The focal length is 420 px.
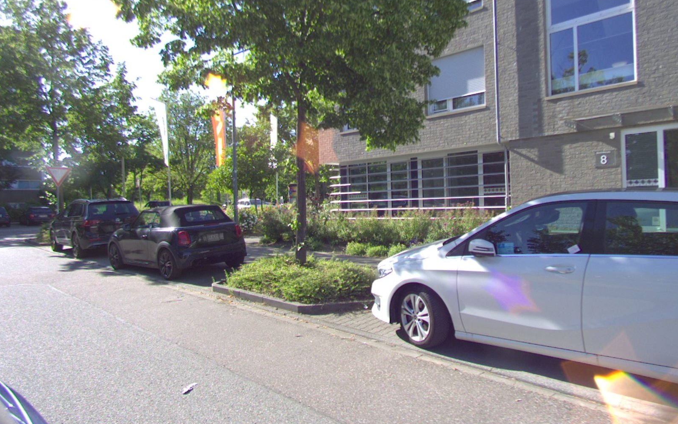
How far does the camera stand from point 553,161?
35.7 ft

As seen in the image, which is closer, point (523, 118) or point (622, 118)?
point (622, 118)

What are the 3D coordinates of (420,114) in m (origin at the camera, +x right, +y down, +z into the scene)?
(1.13, -1.30, 5.70)

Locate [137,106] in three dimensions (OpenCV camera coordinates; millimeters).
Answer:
(-8212, -4172, 17435)

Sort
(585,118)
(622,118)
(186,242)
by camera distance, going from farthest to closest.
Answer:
(585,118)
(622,118)
(186,242)

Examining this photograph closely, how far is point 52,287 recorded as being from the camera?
26.5 ft

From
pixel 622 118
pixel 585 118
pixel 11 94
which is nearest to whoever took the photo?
pixel 622 118

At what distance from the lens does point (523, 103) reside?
11336 mm

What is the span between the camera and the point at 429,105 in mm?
5628

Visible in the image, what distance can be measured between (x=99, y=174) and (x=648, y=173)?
44350mm

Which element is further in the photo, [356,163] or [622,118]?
[356,163]

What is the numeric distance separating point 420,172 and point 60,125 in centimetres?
1536

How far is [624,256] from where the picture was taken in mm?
3116

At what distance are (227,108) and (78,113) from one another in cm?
1216

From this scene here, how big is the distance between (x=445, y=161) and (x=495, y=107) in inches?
96.7

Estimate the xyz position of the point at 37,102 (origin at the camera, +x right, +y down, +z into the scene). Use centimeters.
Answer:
(-1043, -371, 1497)

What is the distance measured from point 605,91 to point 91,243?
1398cm

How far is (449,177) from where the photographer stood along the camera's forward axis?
13399mm

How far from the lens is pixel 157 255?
8.68 m

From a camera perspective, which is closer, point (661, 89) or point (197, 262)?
point (197, 262)

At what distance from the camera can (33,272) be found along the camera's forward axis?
9.95 m

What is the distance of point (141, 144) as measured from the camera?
42.9 m

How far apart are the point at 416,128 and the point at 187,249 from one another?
5.14 m
